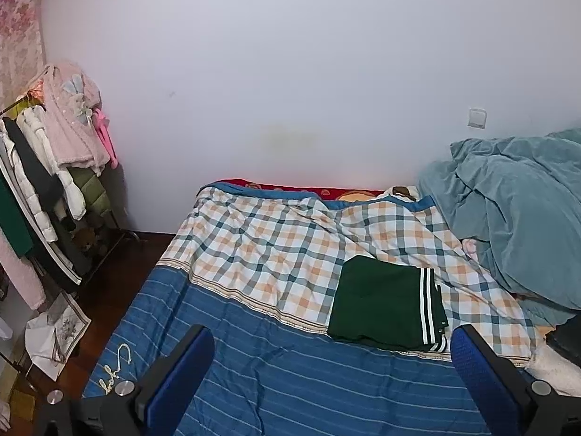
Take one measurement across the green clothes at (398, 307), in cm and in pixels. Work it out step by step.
True size ~ 31.4 cm
Edge pixels: (334, 295), (446, 316)
Apparent size = sqrt((446 - 334)**2 + (316 - 295)**2) = 114 px
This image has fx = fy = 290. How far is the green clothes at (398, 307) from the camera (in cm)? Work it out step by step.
Distance = focal length * true size / apparent size = 290 * 31.4 / 114 = 79.9 cm
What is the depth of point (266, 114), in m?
1.137
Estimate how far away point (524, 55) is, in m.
0.743
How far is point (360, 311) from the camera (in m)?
0.754
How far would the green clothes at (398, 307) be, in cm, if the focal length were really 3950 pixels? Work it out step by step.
Distance = focal length * true size / apparent size = 3950 * 31.4 / 114 = 1088.0 cm
